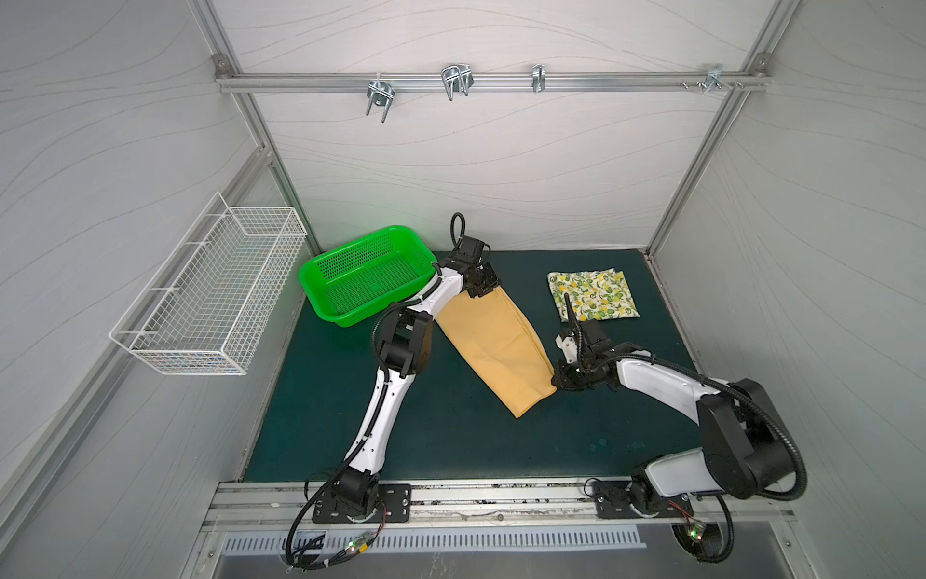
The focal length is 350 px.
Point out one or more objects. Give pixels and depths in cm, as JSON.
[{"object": "white vent strip", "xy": [549, 537], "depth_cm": 71.7}, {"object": "white wire basket", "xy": [232, 271], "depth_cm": 75.6}]
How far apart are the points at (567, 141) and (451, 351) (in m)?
0.662
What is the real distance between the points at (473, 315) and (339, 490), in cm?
54.4
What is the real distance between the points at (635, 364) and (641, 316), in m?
0.501
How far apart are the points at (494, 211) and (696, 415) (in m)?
0.820
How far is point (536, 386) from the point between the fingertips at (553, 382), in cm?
4.9
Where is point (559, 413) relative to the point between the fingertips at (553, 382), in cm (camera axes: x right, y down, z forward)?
0.9, 7.1, -2.5
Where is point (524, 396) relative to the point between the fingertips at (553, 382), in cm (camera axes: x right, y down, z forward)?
-8.0, 2.7, -2.6
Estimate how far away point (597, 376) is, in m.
0.692
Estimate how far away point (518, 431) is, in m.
0.856
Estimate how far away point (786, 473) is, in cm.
44.4
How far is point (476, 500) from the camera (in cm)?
77.0
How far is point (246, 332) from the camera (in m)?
0.608
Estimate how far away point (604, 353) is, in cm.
67.8
